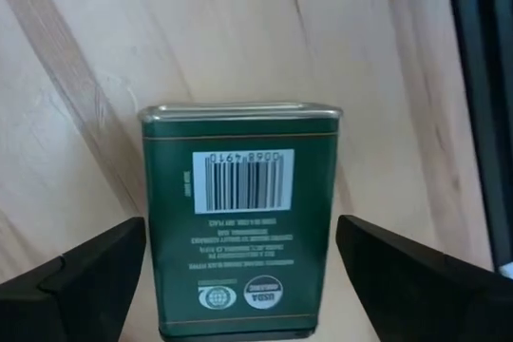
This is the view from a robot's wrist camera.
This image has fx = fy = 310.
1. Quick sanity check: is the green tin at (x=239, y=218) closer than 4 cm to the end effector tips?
yes
